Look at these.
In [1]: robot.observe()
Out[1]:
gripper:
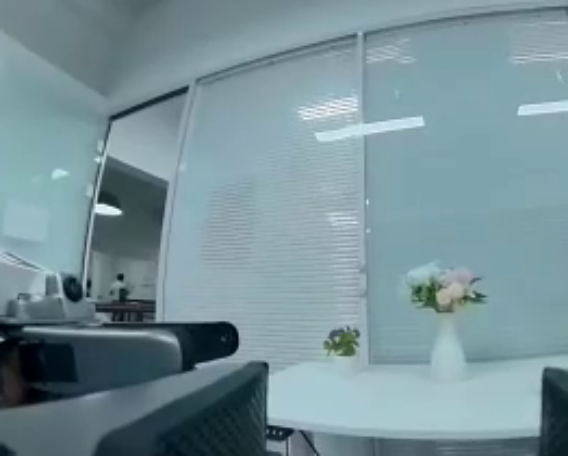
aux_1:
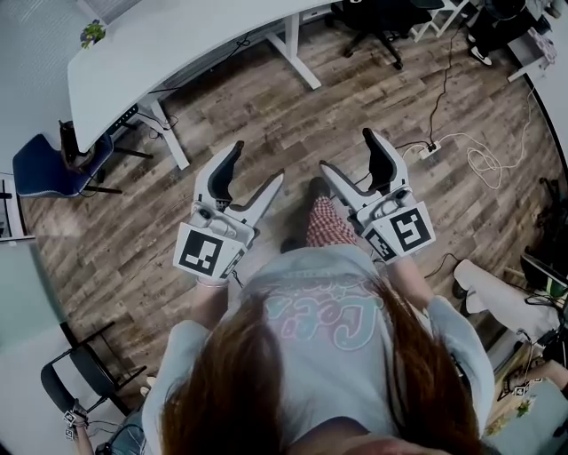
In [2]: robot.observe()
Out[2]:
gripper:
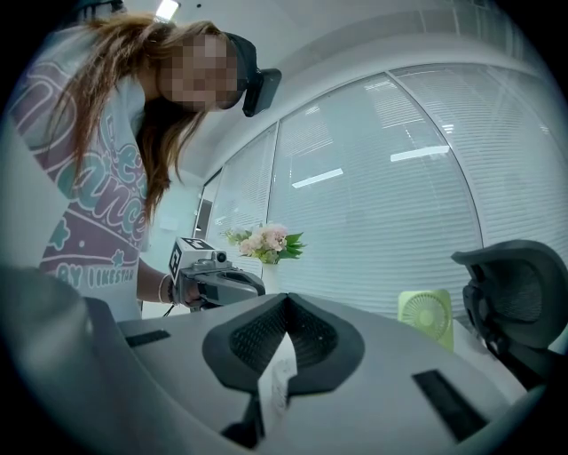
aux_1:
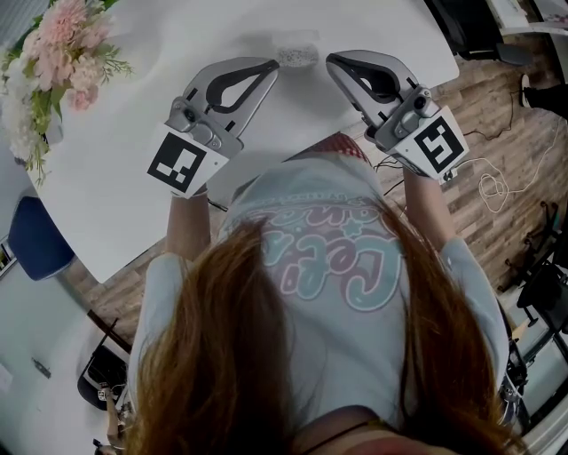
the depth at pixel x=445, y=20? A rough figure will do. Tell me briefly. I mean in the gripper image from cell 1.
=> 1.3m or so.
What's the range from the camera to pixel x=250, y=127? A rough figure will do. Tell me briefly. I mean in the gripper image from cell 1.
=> That's 1.7m.
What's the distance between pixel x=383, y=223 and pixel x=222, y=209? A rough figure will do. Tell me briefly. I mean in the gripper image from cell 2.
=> About 1.5m apart.
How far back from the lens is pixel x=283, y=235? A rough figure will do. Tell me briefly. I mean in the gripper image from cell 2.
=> Around 0.4m.
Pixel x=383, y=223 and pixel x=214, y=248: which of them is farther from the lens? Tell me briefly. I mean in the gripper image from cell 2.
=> That's pixel x=383, y=223.
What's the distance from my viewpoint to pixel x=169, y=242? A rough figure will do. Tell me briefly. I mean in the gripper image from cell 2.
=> That's 1.8m.
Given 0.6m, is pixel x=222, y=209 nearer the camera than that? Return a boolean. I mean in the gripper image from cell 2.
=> false
